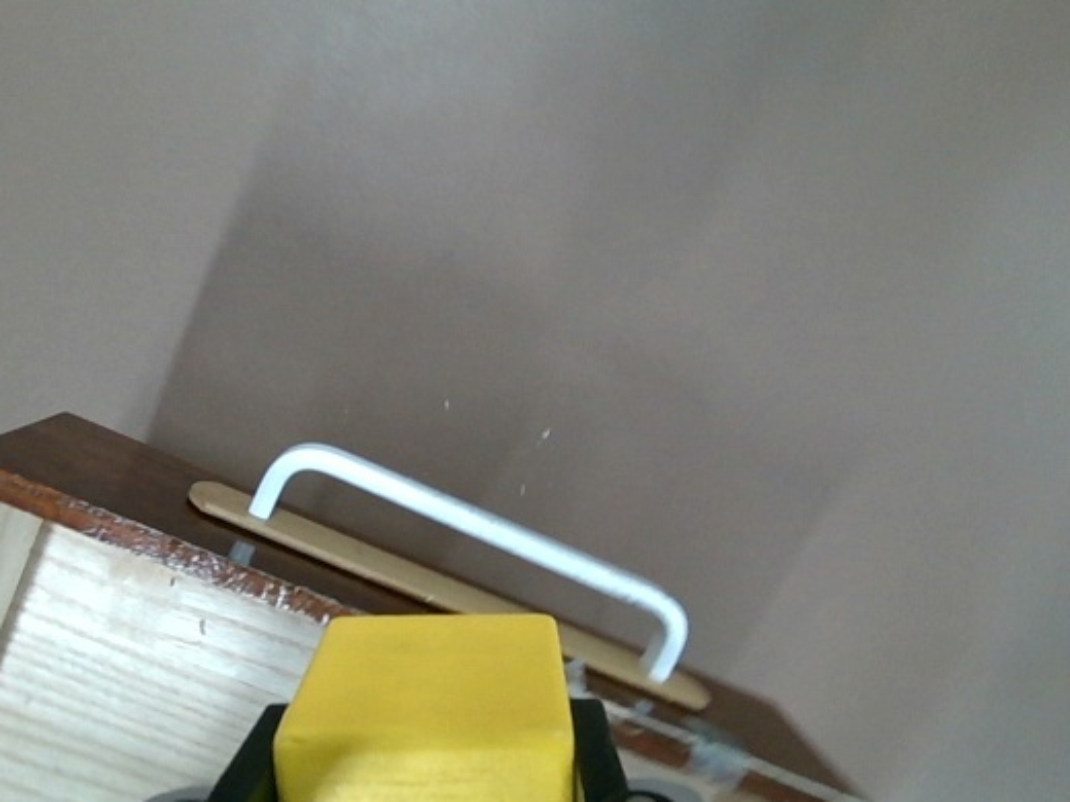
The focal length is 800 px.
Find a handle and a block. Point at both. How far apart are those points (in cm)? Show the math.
Handle: pixel (317, 457), depth ≈ 27.0 cm
Block: pixel (426, 743), depth ≈ 12.6 cm
Gap in the image plane ≈ 6.5 cm
Depth gap = 27.0 − 12.6 = 14.4 cm
Distance = √(gap in the image plane² + depth gap²) = √(6.5² + 14.4²) = 15.8 cm
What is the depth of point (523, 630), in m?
0.164
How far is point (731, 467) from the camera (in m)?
0.437
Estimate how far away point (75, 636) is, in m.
0.304
